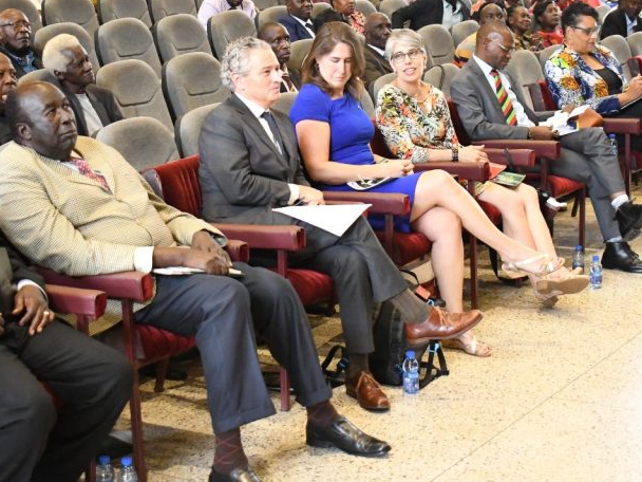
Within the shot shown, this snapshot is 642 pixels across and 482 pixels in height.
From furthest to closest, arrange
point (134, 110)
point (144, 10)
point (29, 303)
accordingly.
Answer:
point (144, 10) > point (134, 110) > point (29, 303)

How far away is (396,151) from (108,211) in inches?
69.4

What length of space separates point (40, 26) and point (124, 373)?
15.5ft

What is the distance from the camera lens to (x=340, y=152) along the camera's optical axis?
4.64 meters

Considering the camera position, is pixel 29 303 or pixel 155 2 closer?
pixel 29 303

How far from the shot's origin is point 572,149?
18.8 ft

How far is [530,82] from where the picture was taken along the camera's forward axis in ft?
21.7

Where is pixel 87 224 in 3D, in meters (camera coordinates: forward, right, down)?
(3.47, -0.68, -0.05)

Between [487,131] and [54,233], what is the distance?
2.65 m

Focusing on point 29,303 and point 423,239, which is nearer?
point 29,303

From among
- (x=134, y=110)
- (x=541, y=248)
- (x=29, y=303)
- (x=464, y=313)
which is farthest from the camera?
(x=134, y=110)

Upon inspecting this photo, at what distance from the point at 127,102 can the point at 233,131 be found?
6.51 ft

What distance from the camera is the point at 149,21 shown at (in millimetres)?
8208

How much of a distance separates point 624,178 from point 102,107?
9.21 ft

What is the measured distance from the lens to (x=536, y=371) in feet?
13.9

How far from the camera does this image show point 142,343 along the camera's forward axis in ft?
11.1

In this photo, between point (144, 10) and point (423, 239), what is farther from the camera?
point (144, 10)

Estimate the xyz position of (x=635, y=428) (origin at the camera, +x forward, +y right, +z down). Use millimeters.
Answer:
(3663, 940, 560)

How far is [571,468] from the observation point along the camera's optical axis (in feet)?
11.1

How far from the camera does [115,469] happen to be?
3380 mm

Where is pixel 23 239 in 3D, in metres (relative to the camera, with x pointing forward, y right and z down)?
(3.36, -0.83, 0.00)

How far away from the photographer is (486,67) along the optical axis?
5.59m

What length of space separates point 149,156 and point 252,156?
48 centimetres
